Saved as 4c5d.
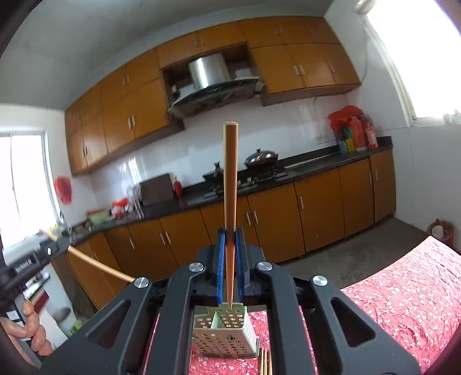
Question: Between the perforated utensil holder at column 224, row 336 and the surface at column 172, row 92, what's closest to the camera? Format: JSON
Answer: {"answer": "perforated utensil holder at column 224, row 336"}

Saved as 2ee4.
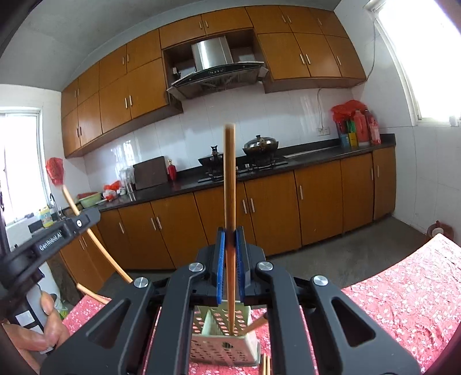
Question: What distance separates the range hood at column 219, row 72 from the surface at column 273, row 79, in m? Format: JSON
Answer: {"answer_m": 0.5}

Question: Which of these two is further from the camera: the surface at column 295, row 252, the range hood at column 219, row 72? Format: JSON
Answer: {"answer": "surface at column 295, row 252"}

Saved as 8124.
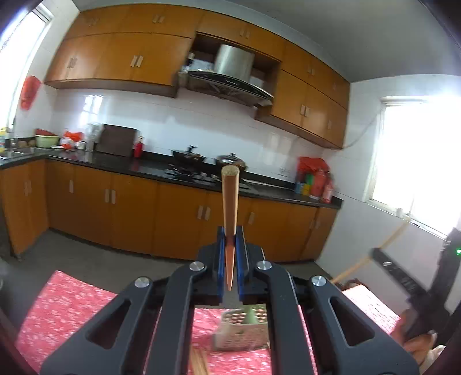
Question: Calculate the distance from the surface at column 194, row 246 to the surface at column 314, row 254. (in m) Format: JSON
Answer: {"answer_m": 1.5}

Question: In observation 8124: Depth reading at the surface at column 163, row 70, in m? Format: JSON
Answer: {"answer_m": 1.2}

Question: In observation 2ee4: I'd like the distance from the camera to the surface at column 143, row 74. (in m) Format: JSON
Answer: {"answer_m": 1.3}

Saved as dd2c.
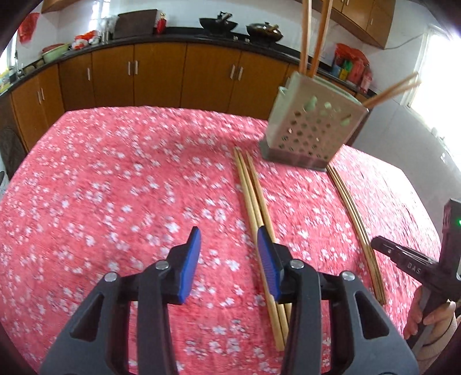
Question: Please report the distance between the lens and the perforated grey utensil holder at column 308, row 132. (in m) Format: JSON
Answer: {"answer_m": 0.2}

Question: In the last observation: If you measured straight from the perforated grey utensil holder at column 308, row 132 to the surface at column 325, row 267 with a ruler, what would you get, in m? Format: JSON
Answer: {"answer_m": 0.2}

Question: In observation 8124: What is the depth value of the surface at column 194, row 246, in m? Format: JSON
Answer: {"answer_m": 1.4}

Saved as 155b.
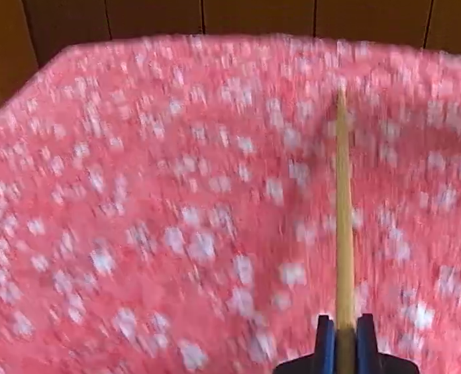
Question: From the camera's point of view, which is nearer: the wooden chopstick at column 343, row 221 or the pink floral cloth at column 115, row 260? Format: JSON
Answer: {"answer": "wooden chopstick"}

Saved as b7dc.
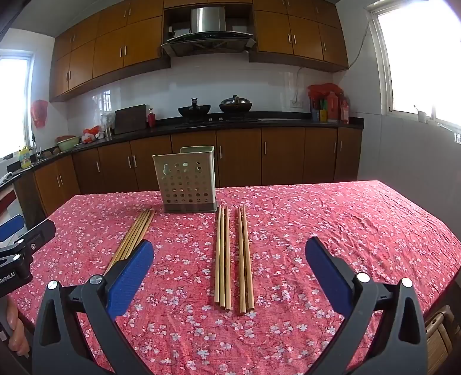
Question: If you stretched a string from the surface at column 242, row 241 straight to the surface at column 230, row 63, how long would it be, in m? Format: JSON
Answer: {"answer_m": 2.0}

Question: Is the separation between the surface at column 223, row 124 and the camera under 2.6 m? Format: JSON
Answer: {"answer": true}

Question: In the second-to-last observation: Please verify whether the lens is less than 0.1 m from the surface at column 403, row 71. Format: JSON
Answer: {"answer": false}

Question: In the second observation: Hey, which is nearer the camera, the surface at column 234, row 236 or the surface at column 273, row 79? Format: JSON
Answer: {"answer": "surface at column 234, row 236"}

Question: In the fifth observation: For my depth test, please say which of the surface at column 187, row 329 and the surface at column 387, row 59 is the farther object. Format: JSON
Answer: {"answer": "surface at column 387, row 59"}

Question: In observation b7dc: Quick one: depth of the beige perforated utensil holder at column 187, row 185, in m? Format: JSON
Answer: {"answer_m": 0.4}

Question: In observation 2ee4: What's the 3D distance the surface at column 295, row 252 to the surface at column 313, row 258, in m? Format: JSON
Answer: {"answer_m": 0.2}

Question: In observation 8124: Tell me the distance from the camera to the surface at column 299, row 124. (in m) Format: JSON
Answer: {"answer_m": 1.6}

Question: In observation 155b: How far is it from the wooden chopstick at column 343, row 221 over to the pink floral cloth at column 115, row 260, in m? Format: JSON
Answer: {"answer_m": 0.1}

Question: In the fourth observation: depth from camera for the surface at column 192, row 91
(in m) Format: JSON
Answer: {"answer_m": 1.2}

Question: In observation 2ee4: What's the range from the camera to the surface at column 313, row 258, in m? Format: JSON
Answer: {"answer_m": 1.2}

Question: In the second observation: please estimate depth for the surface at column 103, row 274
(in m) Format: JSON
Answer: {"answer_m": 1.3}

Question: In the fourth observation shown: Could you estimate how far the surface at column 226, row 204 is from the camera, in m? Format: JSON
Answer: {"answer_m": 0.2}

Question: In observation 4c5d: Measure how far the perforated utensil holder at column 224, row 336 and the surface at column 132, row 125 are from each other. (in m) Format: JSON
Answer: {"answer_m": 1.8}

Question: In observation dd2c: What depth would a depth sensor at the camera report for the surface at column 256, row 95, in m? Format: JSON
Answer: {"answer_m": 1.2}

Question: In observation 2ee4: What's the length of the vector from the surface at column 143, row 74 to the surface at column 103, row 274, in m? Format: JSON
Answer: {"answer_m": 2.0}

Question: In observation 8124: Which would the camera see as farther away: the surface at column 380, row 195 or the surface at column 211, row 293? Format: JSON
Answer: {"answer": "surface at column 380, row 195"}

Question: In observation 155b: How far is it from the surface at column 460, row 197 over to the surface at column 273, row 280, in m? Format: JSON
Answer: {"answer_m": 0.1}

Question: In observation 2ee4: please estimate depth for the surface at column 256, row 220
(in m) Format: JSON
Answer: {"answer_m": 1.3}

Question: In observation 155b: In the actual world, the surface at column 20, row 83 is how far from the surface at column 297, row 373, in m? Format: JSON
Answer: {"answer_m": 1.7}

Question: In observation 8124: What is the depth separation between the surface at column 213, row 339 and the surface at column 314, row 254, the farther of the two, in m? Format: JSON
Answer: {"answer_m": 1.6}

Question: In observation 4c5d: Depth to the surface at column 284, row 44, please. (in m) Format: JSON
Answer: {"answer_m": 1.3}

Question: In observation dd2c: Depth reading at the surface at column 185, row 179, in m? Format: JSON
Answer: {"answer_m": 0.2}

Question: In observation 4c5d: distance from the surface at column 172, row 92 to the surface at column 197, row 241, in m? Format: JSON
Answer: {"answer_m": 1.5}

